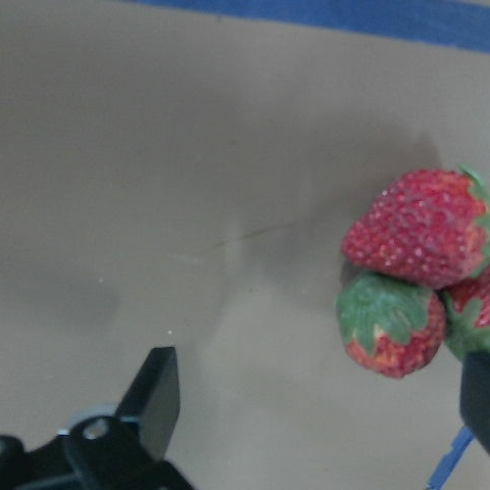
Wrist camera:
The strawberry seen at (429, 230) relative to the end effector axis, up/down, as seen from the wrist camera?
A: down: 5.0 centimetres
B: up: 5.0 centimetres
B: up: 5.0 centimetres
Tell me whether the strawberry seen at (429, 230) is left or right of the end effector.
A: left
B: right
B: right
